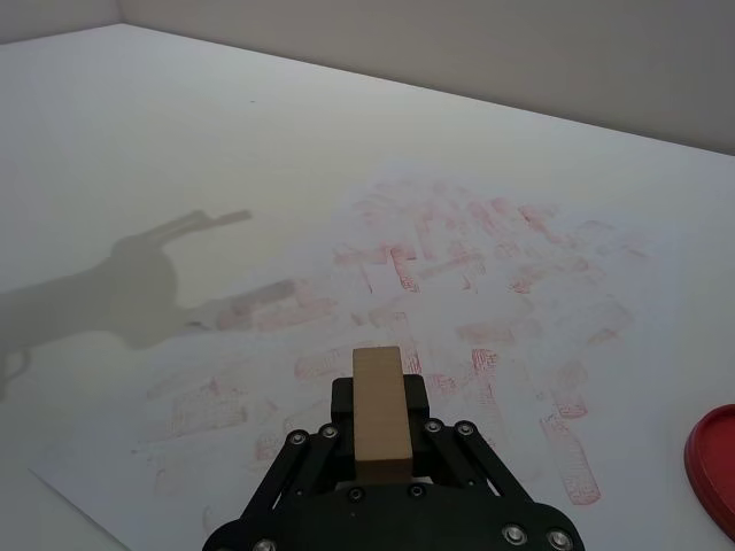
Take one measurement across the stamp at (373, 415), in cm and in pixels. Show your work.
True span: about 1.8 cm
Edge pixels: (353, 416), (408, 414)
Span in pixels = sqrt((408 - 353)^2 + (416 - 414)^2) = 55 px
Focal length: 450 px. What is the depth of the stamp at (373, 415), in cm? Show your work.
Distance from the camera = focal length * true span / span in pixels = 450 * 1.8 / 55 = 14.7 cm
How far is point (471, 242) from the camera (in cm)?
27.4
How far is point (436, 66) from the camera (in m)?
0.471
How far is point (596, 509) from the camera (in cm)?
15.7
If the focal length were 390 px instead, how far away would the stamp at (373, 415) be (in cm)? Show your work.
Distance from the camera = focal length * true span / span in pixels = 390 * 1.8 / 55 = 12.8 cm
